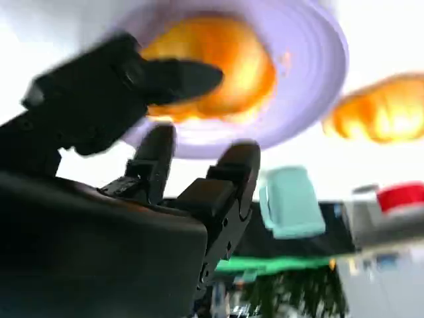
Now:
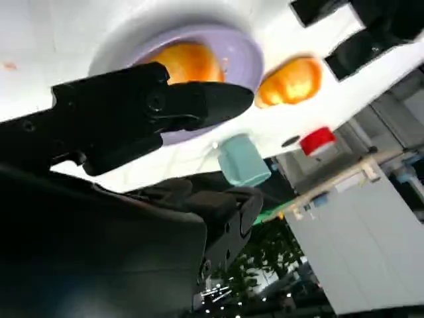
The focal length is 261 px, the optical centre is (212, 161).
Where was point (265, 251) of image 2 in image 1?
[306, 291]
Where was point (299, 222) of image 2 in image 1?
[352, 277]
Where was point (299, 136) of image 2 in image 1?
[378, 186]
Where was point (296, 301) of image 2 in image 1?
out of view
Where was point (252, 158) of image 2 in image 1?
[304, 198]
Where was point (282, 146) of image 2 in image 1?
[353, 191]
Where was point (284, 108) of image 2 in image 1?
[366, 145]
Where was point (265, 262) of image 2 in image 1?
[303, 303]
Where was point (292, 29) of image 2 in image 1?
[414, 25]
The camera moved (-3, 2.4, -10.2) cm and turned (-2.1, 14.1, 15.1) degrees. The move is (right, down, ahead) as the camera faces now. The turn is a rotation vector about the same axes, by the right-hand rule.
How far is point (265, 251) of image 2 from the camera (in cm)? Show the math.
Match in image 1: (306, 291)
Lens distortion: small
Corrected for the turn = (306, 291) rotated by (2.1, -14.1, -15.1) degrees = (264, 253)
Parallax in y = 253 - 251 = 2 px, too small to triangulate
Depth by eye ~ 404.1 cm
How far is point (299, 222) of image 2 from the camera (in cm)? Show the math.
Match in image 1: (352, 277)
Lens distortion: small
Corrected for the turn = (352, 277) rotated by (2.1, -14.1, -15.1) degrees = (298, 227)
Parallax in y = 227 - 222 = 5 px, too small to triangulate
Depth by eye ~ 246.2 cm
